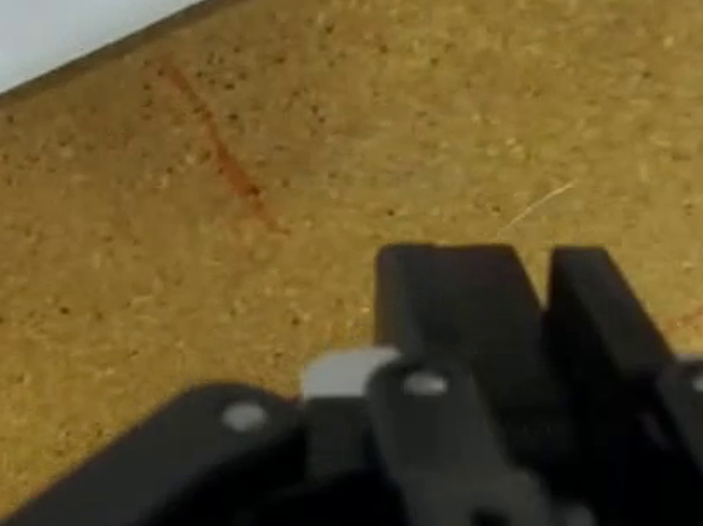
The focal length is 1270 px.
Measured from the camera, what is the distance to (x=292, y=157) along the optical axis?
34.1 cm

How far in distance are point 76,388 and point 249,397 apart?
0.857ft

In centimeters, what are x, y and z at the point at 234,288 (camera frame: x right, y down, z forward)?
(-3.3, 0.7, 35.7)

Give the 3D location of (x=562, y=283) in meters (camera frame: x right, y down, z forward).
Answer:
(0.026, 0.002, 0.163)

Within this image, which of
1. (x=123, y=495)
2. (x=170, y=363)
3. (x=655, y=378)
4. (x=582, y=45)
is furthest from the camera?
(x=170, y=363)

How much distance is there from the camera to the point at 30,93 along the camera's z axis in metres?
0.339

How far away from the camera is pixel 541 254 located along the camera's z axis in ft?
1.136

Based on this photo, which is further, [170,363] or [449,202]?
[170,363]

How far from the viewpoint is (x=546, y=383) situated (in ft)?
0.473

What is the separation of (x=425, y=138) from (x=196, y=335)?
0.290 ft

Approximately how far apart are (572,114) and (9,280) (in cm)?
16.5

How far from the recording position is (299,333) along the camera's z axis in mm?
361

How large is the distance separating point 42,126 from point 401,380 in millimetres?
237

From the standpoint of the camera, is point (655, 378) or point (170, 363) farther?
point (170, 363)

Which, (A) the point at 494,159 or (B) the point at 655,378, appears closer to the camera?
(B) the point at 655,378

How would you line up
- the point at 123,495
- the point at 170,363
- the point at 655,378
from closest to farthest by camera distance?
the point at 123,495, the point at 655,378, the point at 170,363

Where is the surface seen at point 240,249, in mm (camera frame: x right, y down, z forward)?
(-31, -4, 352)

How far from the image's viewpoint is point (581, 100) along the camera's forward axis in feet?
1.080

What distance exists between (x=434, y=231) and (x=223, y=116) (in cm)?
6.5

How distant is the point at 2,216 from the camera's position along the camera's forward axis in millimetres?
354

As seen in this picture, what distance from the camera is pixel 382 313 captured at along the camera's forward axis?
15.8 cm

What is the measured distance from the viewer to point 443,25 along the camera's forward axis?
324 mm

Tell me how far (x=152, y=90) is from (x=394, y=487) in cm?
24.6
